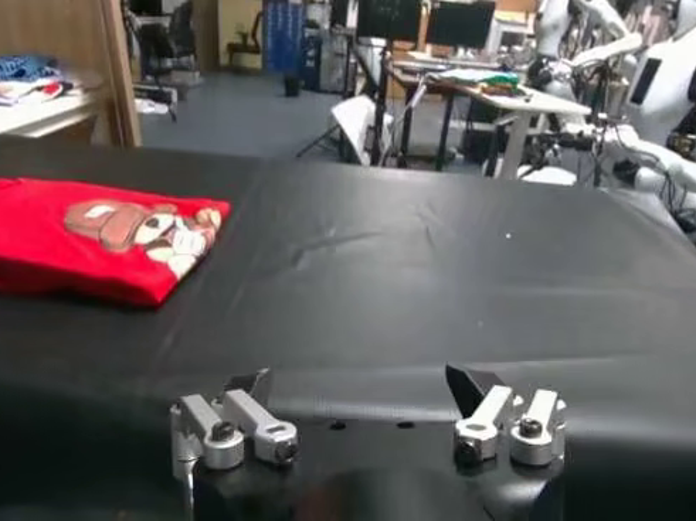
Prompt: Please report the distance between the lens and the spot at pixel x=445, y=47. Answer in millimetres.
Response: 3855 mm.

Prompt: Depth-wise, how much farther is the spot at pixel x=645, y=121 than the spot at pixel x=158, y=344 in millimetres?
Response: 1360 mm.

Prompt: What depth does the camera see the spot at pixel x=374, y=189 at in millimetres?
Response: 717 mm.

